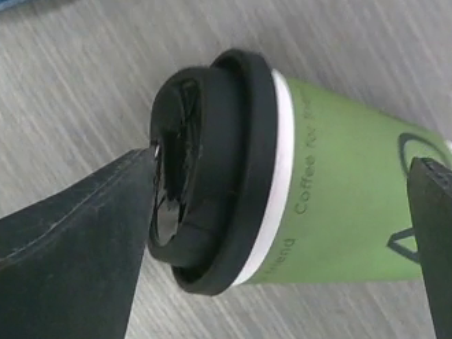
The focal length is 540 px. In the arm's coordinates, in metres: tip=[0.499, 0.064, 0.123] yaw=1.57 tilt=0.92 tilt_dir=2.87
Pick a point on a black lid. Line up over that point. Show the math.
Black lid: pixel (214, 113)
Going straight down, the gripper lands at: (251, 160)
Error right in the image ≈ -0.011 m
Error up in the image ≈ 0.015 m
Image right, in the arm's axes = (cos(yaw), sin(yaw)) = (cos(1.57), sin(1.57)) = (0.001, 1.000)
Image up, in the arm's axes = (-sin(yaw), cos(yaw)) = (-1.000, 0.001)
Move = error right × image right + error up × image up = -0.011 × (0.001, 1.000) + 0.015 × (-1.000, 0.001) = (-0.015, -0.011) m
Target = tip + move = (0.499, 0.064) + (-0.015, -0.011) = (0.484, 0.053) m
Length of the move = √((-0.015)² + (-0.011)²) = 0.019 m
Already lined up (within 0.02 m)? 0.019 < 0.02, so yes
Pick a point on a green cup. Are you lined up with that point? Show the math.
Green cup: pixel (281, 172)
Going straight down, the gripper lands at: (251, 160)
Error right in the image ≈ 0.011 m
Error up in the image ≈ -0.004 m
Image right, in the arm's axes = (cos(yaw), sin(yaw)) = (cos(1.57), sin(1.57)) = (0.001, 1.000)
Image up, in the arm's axes = (-sin(yaw), cos(yaw)) = (-1.000, 0.001)
Move = error right × image right + error up × image up = 0.011 × (0.001, 1.000) + (-0.004) × (-1.000, 0.001) = (0.004, 0.011) m
Target = tip + move = (0.499, 0.064) + (0.004, 0.011) = (0.503, 0.075) m
Length of the move = √(0.004² + 0.011²) = 0.012 m
Lined up (within 0.02 m)? 0.012 < 0.02, so yes
